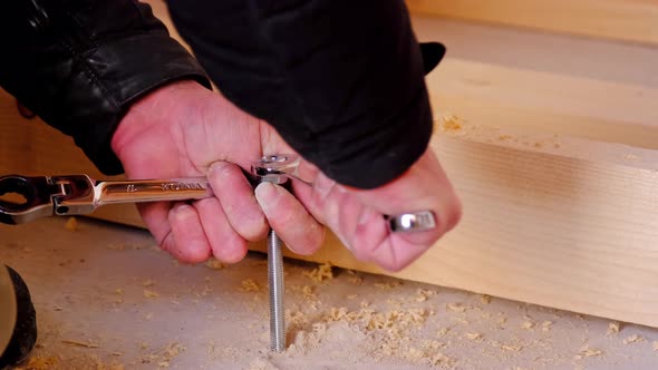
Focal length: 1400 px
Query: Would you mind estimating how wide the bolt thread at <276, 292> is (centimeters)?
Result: 0.8
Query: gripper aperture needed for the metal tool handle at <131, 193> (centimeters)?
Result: 1.4
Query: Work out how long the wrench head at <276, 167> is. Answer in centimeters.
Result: 3.1
